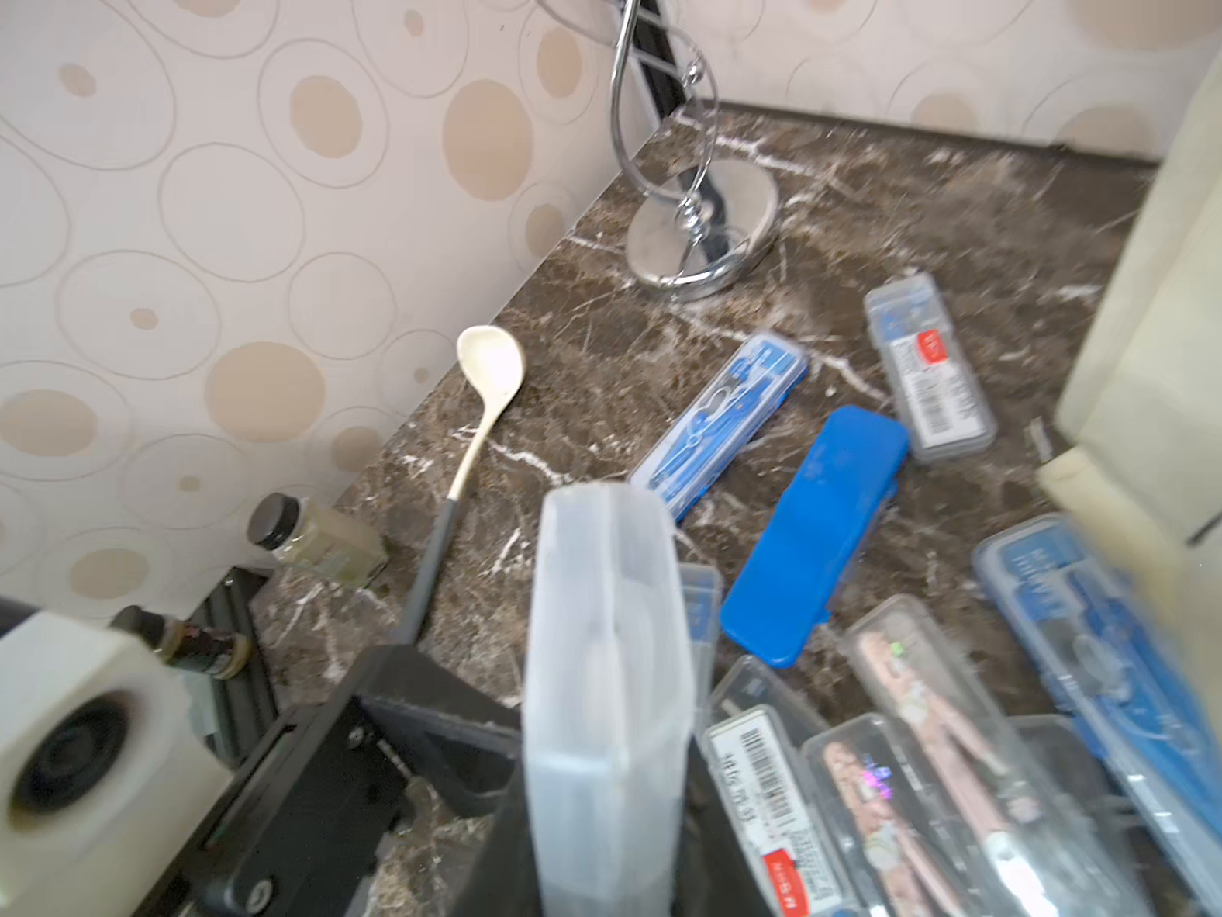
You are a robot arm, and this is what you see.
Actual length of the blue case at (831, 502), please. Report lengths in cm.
15.8
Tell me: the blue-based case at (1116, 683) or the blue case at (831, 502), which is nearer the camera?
blue-based case
